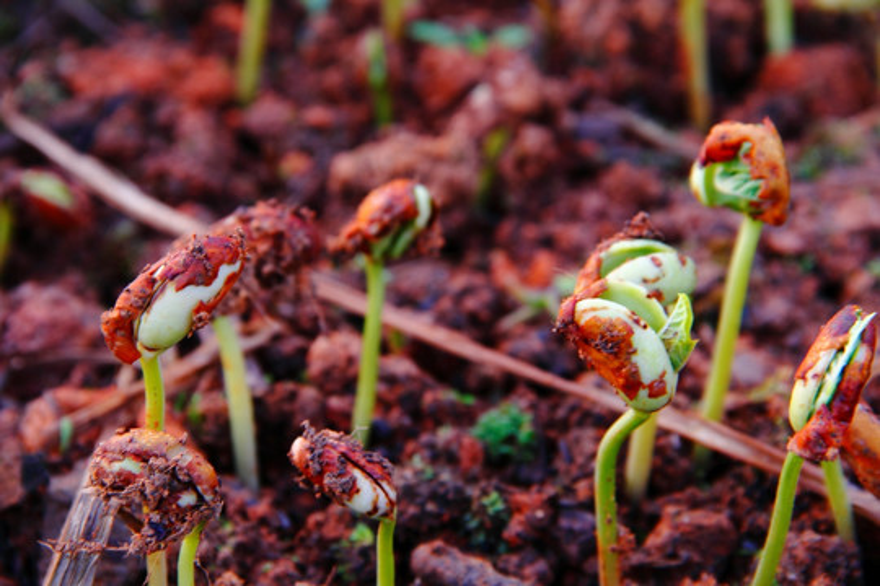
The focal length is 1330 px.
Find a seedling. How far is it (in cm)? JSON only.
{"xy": [760, 201], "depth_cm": 18.2}
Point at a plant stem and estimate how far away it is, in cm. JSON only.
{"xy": [729, 326], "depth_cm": 19.7}
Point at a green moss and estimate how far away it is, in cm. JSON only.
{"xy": [506, 433], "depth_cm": 21.0}
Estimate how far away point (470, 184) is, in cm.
27.7
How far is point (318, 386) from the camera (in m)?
0.22
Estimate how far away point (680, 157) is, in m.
0.30
